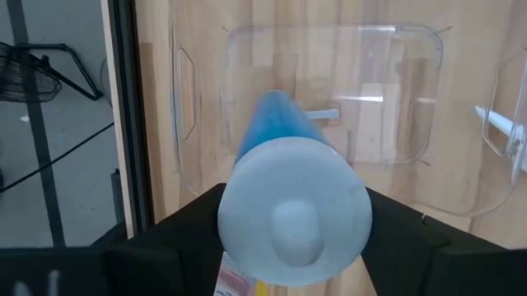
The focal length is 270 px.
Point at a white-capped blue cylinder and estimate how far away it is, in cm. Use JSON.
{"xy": [295, 212], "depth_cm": 7.3}
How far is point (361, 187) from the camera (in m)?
0.08
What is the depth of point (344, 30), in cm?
27.7
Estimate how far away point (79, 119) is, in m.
1.27
